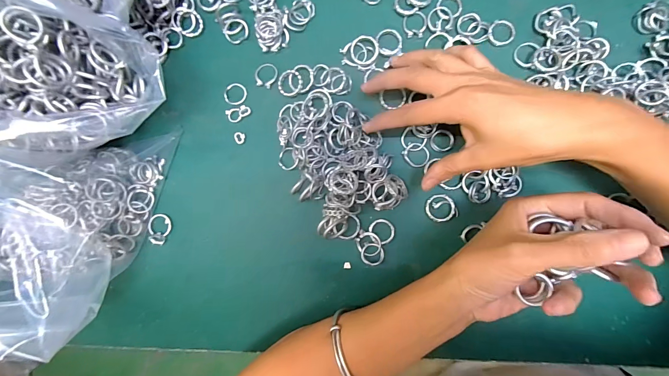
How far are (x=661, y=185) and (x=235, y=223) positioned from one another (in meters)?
0.312

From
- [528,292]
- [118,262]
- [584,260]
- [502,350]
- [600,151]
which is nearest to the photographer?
[584,260]

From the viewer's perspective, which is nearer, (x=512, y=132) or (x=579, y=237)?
(x=579, y=237)

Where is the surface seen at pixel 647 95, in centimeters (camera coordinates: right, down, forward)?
(25.9, -7.6, 25.5)

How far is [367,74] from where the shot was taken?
0.282 meters

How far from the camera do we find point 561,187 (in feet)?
0.888

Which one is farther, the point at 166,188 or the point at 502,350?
the point at 166,188

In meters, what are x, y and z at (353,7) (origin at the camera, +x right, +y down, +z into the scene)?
(0.018, -0.169, 0.288)

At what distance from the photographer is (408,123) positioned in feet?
0.750

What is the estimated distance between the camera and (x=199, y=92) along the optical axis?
0.297 metres

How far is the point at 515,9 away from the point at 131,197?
1.281 ft

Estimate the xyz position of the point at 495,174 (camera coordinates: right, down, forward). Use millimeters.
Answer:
(140, -12, 269)

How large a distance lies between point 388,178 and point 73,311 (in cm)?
27.2

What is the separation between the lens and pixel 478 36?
0.898ft

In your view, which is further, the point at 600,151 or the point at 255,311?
the point at 255,311

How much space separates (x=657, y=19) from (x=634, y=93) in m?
0.069

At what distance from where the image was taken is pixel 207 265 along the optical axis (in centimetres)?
29.6

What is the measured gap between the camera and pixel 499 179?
0.885 ft

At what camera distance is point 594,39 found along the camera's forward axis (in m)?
0.262

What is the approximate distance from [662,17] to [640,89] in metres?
0.067

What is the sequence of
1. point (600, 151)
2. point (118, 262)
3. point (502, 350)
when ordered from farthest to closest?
1. point (118, 262)
2. point (502, 350)
3. point (600, 151)

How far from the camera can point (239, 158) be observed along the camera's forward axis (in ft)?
0.962

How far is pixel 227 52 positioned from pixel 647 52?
37.1 centimetres
